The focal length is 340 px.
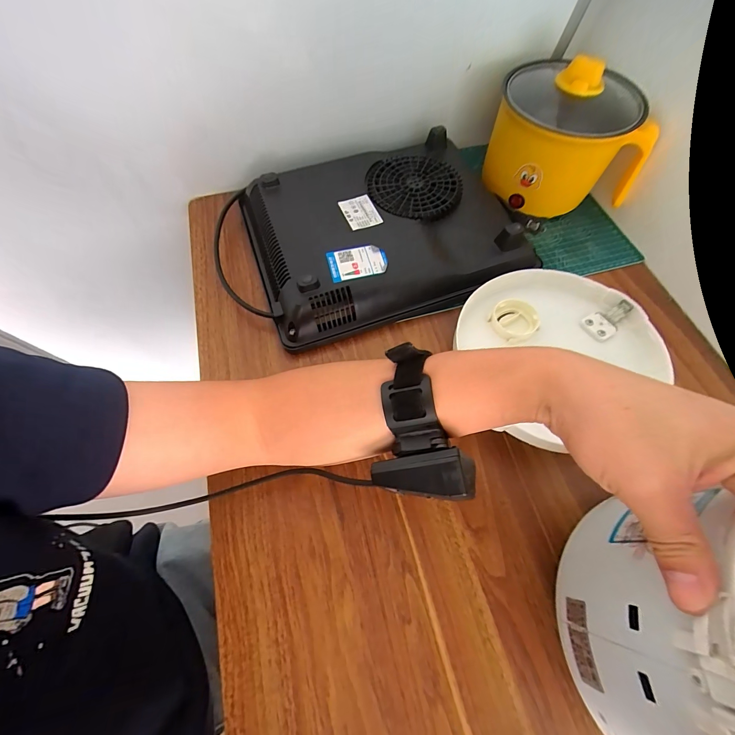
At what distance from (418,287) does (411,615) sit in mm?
334

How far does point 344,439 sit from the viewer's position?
25.5 cm

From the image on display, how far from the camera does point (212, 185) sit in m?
0.503

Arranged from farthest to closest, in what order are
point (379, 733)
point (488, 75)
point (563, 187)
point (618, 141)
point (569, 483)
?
point (488, 75) → point (563, 187) → point (618, 141) → point (569, 483) → point (379, 733)

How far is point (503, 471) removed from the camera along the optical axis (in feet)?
1.140

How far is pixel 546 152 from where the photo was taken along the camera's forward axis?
0.419m

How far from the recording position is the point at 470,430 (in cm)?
24.2

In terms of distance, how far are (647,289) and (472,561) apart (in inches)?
16.86

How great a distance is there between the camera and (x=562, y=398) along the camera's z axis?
188mm

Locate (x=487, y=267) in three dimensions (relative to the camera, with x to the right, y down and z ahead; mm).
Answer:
(147, -122, 416)

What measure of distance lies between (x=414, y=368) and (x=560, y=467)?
0.734 ft

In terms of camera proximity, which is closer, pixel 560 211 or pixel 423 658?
pixel 423 658

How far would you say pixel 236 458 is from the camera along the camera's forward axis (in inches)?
10.79

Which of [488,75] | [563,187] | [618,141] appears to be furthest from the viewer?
[488,75]

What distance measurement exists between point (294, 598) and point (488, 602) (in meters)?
0.168

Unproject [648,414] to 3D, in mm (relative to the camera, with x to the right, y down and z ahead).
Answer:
(136, 23, 166)

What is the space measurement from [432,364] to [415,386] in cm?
2.0

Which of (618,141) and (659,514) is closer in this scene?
(659,514)

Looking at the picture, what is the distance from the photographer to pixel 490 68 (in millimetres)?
527

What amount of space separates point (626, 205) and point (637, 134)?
151 millimetres

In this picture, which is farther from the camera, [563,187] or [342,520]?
[563,187]

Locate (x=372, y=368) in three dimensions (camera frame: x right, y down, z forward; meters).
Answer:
(0.004, 0.001, 0.258)

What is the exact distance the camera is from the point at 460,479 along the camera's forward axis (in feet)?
0.719
